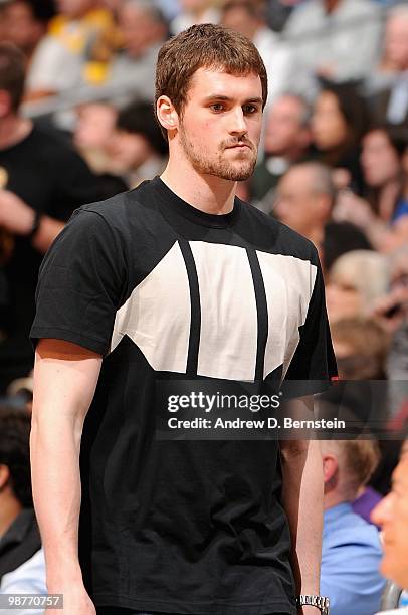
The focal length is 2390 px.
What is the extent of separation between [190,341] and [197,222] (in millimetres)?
322

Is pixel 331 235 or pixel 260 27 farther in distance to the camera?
pixel 260 27

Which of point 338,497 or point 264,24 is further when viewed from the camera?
point 264,24

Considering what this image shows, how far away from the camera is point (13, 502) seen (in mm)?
7730

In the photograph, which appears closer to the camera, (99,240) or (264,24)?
(99,240)

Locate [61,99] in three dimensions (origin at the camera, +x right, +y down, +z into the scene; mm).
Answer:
(-1073, -1565, 18016)

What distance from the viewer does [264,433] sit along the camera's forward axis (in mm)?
4852

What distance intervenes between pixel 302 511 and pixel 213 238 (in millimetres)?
637

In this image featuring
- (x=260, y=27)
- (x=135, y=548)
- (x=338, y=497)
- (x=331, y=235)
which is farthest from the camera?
(x=260, y=27)

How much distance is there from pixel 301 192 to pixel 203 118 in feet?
27.9

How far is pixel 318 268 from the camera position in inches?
207

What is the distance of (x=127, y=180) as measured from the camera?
14203 millimetres

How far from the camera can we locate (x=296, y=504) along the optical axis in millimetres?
5121

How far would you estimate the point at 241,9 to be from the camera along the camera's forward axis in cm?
1578

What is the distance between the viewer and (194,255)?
15.8ft

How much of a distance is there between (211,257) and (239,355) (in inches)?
8.2

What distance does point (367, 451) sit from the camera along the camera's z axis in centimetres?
682

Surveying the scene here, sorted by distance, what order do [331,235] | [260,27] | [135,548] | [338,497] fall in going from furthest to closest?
[260,27] > [331,235] > [338,497] > [135,548]

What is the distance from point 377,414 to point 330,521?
0.39 metres

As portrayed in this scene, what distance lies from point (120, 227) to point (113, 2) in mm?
13893

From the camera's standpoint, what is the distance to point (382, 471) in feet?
24.7

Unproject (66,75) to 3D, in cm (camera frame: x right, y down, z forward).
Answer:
(-106, -180, 1852)

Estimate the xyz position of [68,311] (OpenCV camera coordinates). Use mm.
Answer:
(-261, 7, 4609)
